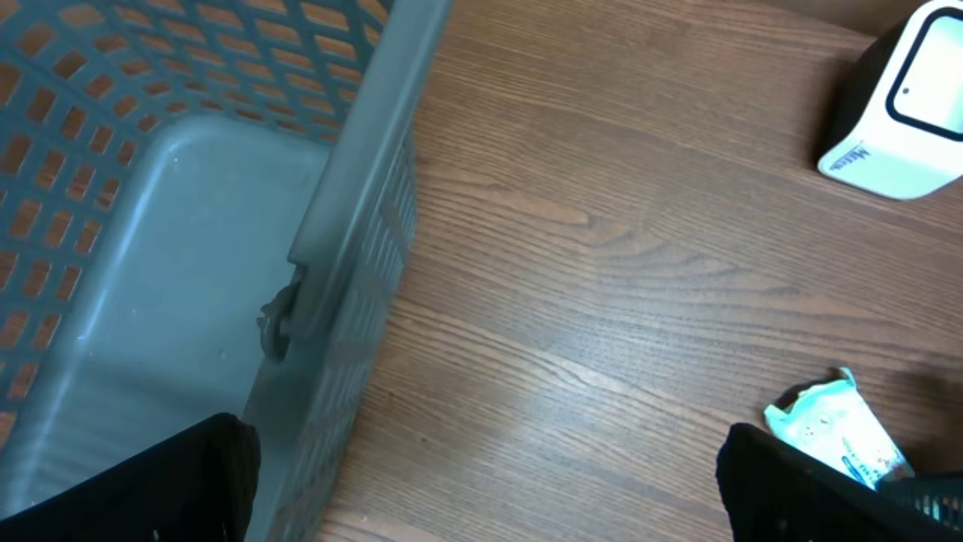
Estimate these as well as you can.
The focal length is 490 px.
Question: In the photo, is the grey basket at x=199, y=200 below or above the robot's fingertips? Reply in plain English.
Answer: In the photo, the grey basket at x=199, y=200 is above the robot's fingertips.

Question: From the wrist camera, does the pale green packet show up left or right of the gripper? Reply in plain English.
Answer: Easy: right.

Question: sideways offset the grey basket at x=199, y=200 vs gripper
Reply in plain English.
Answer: For the grey basket: 0.23 m to the left.

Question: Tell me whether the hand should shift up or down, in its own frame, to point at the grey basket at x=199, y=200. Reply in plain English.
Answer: It's down in the gripper's frame.

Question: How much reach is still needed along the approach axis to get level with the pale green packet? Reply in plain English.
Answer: Roughly 0.22 m ahead of the tips.

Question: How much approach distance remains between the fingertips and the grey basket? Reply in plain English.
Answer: 0.31 m along the approach axis.

